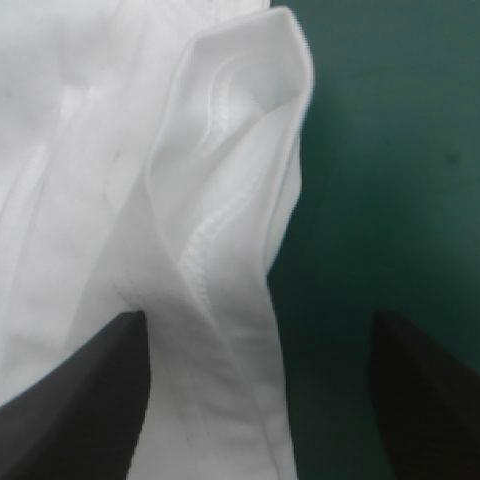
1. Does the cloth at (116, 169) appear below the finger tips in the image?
No
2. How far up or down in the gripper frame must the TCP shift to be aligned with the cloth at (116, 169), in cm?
Up by 3 centimeters
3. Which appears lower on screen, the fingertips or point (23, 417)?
Point (23, 417)
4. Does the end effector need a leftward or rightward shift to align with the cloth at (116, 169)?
Left
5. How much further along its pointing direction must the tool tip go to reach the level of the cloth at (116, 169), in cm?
4 centimeters
